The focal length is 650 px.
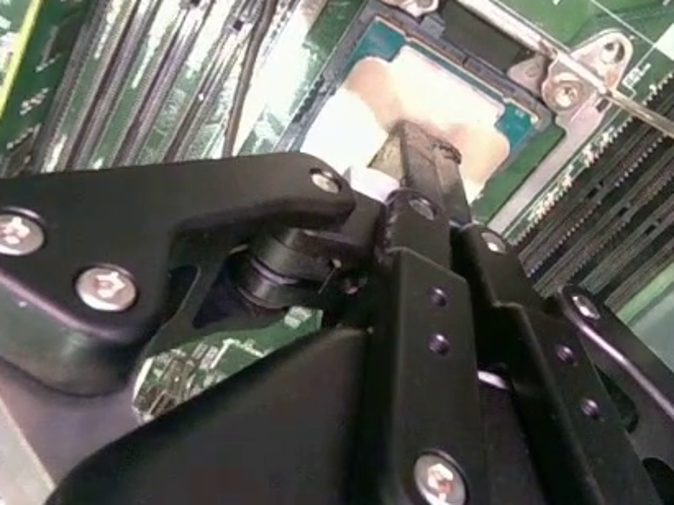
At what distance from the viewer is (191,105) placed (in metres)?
0.157

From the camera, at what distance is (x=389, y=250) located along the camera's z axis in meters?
0.101

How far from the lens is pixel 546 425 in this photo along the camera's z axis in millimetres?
82

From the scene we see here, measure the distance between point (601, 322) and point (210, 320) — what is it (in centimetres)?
6.7

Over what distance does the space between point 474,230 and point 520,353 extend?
37mm

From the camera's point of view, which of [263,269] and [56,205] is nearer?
[56,205]

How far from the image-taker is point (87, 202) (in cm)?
8.0

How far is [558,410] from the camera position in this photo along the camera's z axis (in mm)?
82

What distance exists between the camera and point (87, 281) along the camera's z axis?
0.069 meters

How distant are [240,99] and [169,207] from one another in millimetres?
76

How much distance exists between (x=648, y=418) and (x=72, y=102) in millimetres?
141

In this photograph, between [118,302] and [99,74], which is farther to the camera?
[99,74]

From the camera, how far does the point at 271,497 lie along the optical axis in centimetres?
6.2

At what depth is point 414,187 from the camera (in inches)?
5.03

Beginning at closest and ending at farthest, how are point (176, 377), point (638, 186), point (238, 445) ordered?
point (238, 445)
point (638, 186)
point (176, 377)

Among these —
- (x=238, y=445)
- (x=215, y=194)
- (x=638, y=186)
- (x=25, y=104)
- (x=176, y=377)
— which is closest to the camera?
(x=238, y=445)

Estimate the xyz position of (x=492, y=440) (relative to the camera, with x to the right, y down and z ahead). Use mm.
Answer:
(19, 23, 82)

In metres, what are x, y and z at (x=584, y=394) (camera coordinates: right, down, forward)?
(0.033, 0.019, 0.087)

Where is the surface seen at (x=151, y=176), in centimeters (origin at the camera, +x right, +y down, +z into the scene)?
(-2.5, -1.1, 9.0)

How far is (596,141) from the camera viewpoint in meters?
0.157

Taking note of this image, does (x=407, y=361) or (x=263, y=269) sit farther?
(x=263, y=269)

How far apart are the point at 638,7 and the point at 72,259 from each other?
12.8 cm

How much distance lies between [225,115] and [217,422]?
0.346ft
